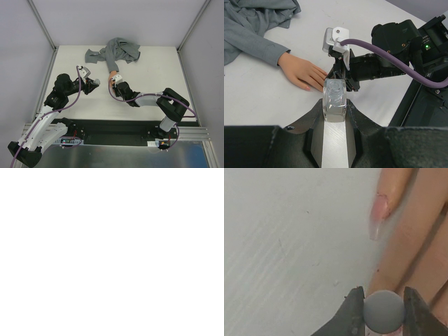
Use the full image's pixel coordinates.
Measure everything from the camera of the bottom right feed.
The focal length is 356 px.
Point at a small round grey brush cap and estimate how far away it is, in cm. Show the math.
Pixel: (384, 313)
Opposite edges: (383, 290), (383, 334)
Size in pixels = 334 - 290 = 44 px
True size ≈ 1.6 cm
Distance = focal length × true size / size in pixels = 356 × 1.6 / 44 = 12.9 cm
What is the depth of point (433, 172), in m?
0.17
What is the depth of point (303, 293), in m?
0.19
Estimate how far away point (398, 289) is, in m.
0.19
